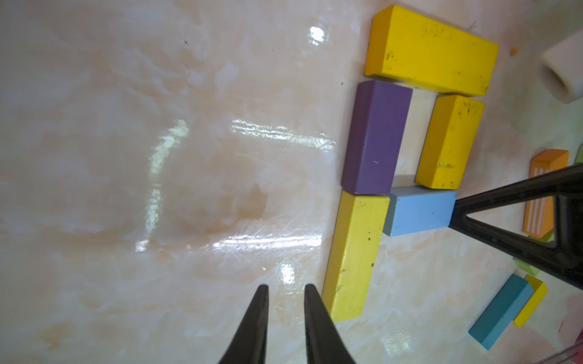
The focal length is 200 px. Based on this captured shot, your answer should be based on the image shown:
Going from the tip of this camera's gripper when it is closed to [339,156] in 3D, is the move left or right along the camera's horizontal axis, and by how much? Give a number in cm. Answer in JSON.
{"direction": "right", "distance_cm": 3.2}

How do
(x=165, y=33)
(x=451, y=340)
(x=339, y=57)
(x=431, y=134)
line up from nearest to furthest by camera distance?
(x=165, y=33) < (x=339, y=57) < (x=431, y=134) < (x=451, y=340)

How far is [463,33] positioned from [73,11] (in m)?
0.190

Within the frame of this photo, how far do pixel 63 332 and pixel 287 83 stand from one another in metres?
0.164

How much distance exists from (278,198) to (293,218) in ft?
0.054

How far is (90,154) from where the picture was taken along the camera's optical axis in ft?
0.288

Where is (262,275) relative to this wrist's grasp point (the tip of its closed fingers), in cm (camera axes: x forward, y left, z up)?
(3.7, 1.7, -0.8)

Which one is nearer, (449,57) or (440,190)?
(449,57)

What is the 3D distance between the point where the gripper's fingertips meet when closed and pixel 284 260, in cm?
4.0

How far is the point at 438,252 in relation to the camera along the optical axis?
0.190 metres

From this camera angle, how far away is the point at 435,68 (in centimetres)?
11.8

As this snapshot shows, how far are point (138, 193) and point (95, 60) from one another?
5.3cm

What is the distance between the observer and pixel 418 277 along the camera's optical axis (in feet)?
0.622

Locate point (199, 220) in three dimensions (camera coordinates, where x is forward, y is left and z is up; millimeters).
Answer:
(110, 48, -21)

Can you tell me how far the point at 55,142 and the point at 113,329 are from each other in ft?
0.308

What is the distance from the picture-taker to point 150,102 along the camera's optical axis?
9.0 centimetres

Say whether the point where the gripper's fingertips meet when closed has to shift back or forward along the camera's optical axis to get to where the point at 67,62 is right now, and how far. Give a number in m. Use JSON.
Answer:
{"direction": "back", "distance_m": 0.017}

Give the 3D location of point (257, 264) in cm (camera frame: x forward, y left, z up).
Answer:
(12.9, 1.9, -5.1)

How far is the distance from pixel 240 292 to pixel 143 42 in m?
0.133

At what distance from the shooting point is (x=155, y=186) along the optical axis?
3.90 inches

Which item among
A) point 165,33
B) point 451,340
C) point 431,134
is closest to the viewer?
point 165,33

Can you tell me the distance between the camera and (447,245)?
19.2 centimetres

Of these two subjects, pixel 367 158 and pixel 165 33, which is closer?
pixel 165 33

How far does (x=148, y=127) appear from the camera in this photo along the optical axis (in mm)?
92

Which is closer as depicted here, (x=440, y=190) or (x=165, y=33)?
(x=165, y=33)

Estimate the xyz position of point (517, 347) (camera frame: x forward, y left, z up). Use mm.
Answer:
(326, -367, -254)

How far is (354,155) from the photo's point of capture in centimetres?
12.1
